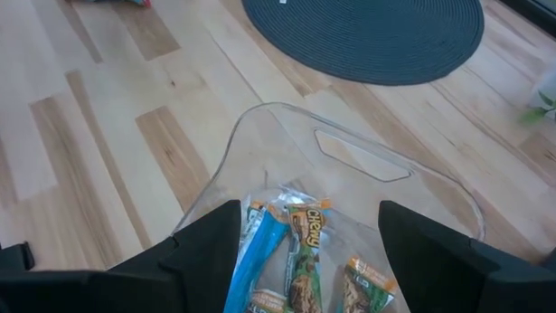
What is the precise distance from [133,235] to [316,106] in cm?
23.5

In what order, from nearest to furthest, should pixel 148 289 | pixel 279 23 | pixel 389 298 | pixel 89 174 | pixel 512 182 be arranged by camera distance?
1. pixel 148 289
2. pixel 389 298
3. pixel 89 174
4. pixel 512 182
5. pixel 279 23

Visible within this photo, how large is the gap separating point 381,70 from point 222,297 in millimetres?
369

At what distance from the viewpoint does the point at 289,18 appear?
16.55 inches

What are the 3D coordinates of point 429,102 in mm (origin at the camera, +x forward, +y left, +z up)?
(364, -190, 67)

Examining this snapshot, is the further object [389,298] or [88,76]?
[88,76]

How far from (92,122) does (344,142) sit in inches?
10.87

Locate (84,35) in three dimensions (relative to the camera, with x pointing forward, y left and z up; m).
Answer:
(0.381, 0.248, 0.155)

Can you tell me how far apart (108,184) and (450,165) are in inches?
14.17

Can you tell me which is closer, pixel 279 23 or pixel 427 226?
pixel 427 226

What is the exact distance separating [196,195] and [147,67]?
0.18m

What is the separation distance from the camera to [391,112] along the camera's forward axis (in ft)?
1.16

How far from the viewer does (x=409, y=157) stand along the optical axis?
323mm

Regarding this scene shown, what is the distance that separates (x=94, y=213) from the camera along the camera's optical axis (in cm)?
27.4

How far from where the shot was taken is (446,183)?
12.23 inches

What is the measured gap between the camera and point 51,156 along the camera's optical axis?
29.9cm

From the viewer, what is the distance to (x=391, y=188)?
30.4 centimetres

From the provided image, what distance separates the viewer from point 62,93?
33.6 cm

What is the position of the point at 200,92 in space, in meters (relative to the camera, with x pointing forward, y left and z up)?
(0.349, 0.091, 0.075)

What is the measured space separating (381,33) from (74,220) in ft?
1.42

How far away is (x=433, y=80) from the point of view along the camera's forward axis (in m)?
0.38

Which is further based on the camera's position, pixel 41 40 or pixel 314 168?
pixel 41 40

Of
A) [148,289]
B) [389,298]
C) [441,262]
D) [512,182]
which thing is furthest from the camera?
[512,182]
